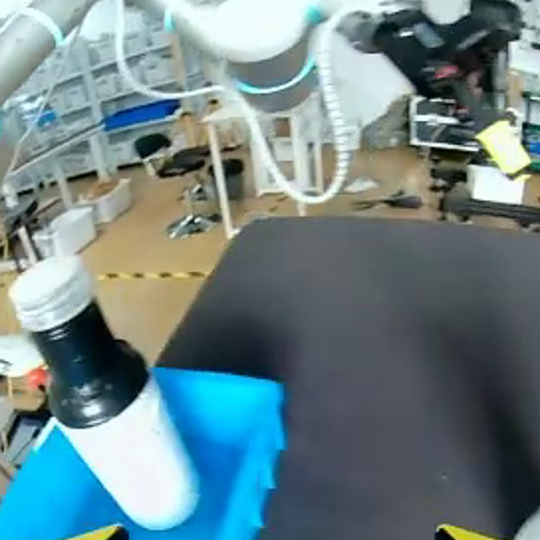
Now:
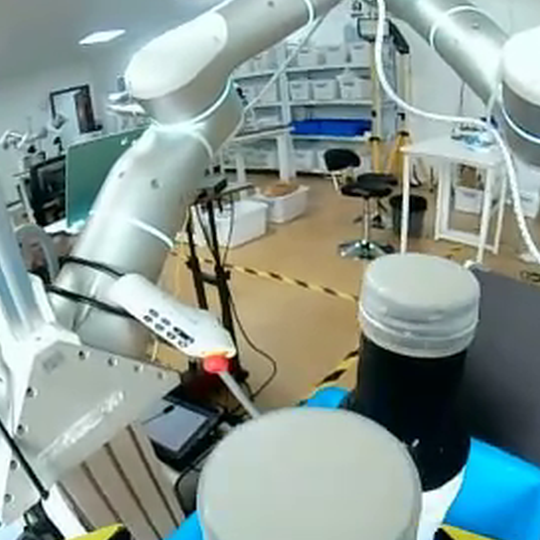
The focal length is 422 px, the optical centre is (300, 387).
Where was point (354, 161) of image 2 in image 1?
[165, 143]
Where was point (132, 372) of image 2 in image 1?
out of view
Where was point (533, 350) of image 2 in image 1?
[306, 277]
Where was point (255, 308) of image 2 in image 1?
hidden
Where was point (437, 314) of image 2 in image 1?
[48, 298]
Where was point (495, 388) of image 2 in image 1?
[266, 321]
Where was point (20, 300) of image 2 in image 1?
out of view
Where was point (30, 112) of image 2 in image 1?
out of view
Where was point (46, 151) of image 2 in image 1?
out of view
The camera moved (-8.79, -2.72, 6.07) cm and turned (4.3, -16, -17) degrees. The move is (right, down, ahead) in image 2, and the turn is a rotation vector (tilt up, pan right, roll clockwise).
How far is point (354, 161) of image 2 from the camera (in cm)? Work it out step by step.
Same point in image 1: (165, 143)
Lens distortion: too large to triangulate
Depth by eye ≈ 236.4 cm
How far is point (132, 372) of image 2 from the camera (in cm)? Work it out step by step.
Same point in image 1: out of view, so can't triangulate
Depth by eye ≈ 44.9 cm
